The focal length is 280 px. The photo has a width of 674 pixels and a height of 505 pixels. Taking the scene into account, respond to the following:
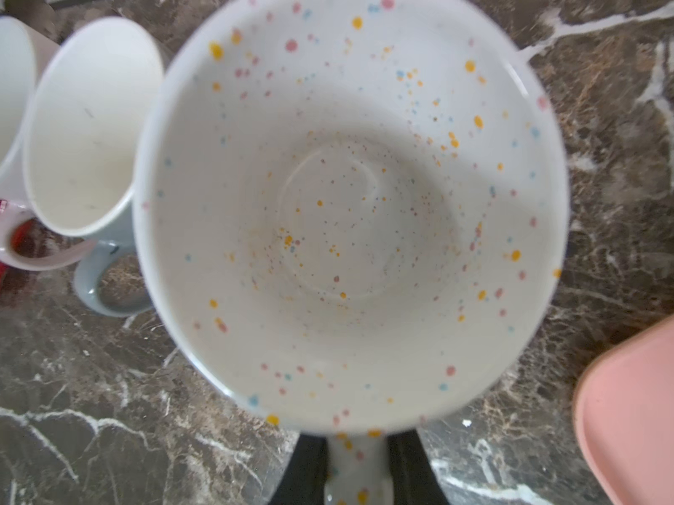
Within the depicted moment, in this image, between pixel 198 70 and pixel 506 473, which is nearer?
pixel 198 70

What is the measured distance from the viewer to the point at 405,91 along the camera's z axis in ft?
0.247

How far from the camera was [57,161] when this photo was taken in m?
0.137

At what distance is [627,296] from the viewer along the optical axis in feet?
0.408

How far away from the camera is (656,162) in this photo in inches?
4.89

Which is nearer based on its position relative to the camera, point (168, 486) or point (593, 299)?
point (593, 299)

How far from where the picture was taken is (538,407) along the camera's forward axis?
0.135 metres

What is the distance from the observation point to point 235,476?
199 millimetres

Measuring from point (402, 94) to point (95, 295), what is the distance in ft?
0.477

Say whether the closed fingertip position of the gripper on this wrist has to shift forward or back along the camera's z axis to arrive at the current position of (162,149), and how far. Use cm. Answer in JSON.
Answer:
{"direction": "back", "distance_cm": 3.6}

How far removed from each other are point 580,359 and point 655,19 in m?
0.165

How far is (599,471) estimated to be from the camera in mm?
113

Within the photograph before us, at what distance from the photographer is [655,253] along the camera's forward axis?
0.399 feet

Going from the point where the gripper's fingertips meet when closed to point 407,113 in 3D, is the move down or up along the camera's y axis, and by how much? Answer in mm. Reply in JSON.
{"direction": "up", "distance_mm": 89}

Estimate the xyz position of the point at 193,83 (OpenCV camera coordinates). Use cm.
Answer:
(-2.8, -3.1, 5.7)

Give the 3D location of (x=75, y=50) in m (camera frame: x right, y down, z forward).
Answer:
(-0.109, -0.080, 0.128)

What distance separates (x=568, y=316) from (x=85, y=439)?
370mm

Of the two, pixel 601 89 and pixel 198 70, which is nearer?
pixel 198 70

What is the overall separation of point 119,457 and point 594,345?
0.337 metres

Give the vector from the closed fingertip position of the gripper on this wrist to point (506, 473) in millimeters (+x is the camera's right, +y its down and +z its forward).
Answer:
(80, 56, 43)

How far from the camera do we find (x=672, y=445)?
0.112 metres

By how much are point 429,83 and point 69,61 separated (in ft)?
0.505

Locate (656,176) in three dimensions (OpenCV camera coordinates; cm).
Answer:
(15.4, -3.5, 12.4)

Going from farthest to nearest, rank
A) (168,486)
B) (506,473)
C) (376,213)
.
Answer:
(168,486) > (506,473) > (376,213)

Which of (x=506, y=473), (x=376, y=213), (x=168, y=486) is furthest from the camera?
(x=168, y=486)

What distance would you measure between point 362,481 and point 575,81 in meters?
0.196

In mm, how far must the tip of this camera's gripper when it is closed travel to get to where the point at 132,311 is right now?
119
